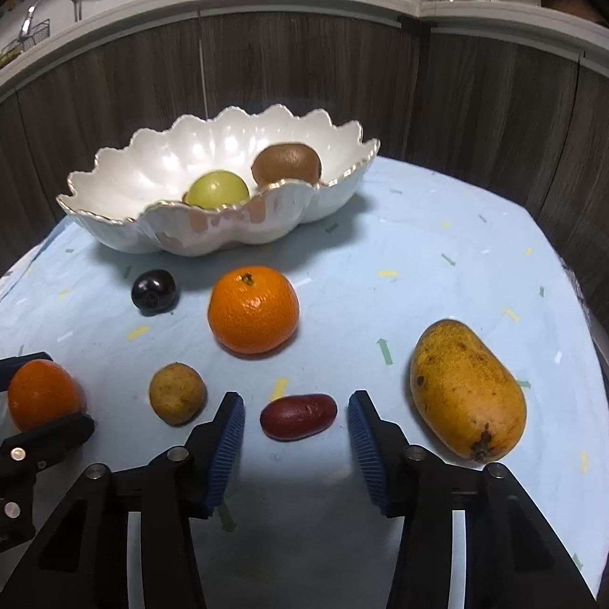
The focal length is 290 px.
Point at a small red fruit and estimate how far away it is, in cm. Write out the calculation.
Position in the image: (298, 416)
Edges: (259, 422), (337, 413)
Size in the image = sqrt((337 - 259)**2 + (422 - 413)**2) = 79 px
Actual size ~ 3.3 cm
Depth = focal length * actual size / size in the image = 290 * 3.3 / 79 = 12.1 cm
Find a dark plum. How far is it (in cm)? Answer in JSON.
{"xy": [154, 289], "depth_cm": 15.8}
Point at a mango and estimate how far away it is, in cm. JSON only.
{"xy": [467, 389], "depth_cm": 9.8}
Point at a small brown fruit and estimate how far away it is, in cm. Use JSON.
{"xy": [177, 392], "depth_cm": 11.4}
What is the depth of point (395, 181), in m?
0.299
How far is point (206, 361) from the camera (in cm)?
14.7
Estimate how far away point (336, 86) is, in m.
0.428
